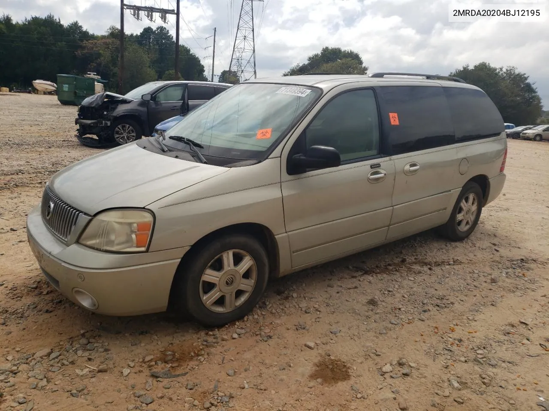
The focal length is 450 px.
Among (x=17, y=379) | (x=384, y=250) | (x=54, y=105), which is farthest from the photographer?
(x=54, y=105)

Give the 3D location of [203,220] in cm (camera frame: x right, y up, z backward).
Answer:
(-46, -10, -296)

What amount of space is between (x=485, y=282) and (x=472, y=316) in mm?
793

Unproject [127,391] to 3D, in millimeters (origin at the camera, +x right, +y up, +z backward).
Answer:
(-836, -1061, -2586)

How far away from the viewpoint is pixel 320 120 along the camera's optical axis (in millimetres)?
3633

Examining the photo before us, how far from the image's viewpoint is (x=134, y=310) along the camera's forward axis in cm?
291

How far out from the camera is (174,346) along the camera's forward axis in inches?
120

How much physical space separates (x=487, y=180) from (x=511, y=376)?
2972 mm

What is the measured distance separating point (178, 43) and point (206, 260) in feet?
100

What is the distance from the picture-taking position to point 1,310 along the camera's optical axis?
10.9 ft

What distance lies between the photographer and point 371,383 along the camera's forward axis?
278 centimetres

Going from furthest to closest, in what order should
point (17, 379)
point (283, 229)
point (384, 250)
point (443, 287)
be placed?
point (384, 250) > point (443, 287) > point (283, 229) > point (17, 379)

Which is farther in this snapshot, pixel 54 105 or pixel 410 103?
pixel 54 105

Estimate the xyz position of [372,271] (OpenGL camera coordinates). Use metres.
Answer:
(0.96, -0.65, -4.43)

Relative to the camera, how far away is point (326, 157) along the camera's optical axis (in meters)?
3.29

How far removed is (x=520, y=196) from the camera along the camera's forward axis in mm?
8188

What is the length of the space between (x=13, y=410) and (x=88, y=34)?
72029mm

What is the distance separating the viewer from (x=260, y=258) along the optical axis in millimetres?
3320

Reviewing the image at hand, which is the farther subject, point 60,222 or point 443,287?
point 443,287

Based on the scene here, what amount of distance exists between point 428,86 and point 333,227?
205 cm

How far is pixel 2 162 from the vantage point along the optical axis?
27.2 feet

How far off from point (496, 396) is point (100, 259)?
2.51 metres

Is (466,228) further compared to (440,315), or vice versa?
(466,228)
